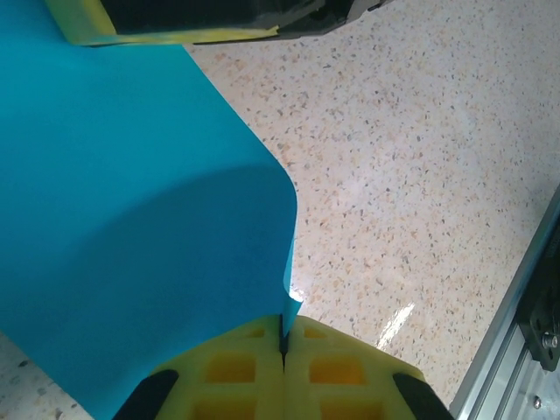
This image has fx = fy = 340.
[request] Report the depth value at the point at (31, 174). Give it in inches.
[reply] 3.9 inches
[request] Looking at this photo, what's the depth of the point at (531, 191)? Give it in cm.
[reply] 30.9 centimetres
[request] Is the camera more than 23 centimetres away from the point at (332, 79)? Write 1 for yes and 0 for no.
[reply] 0
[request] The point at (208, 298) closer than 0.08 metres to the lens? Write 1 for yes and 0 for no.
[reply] 0
